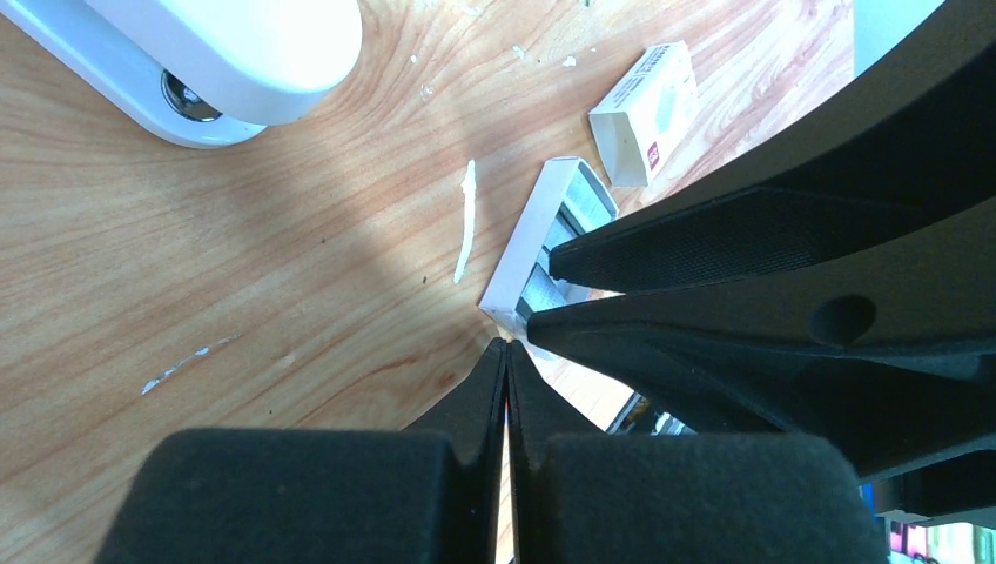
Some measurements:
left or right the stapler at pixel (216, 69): Left
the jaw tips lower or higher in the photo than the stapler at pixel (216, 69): Lower
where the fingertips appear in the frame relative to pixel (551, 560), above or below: Above
